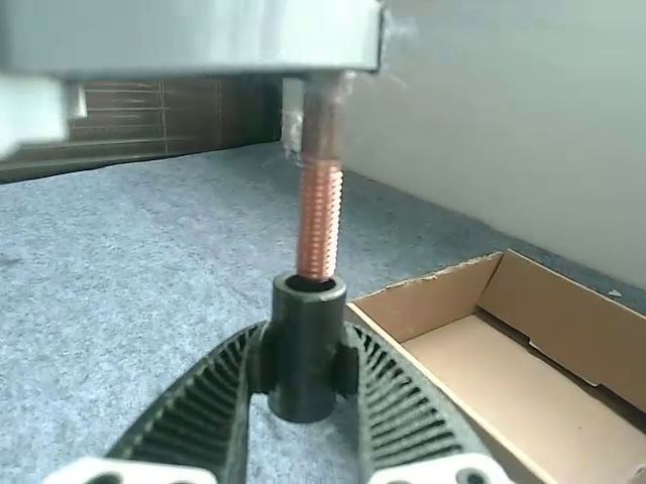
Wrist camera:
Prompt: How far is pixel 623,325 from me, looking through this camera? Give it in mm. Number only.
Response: 285

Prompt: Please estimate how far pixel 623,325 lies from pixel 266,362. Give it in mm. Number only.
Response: 264

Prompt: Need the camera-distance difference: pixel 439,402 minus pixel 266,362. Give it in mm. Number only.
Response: -21

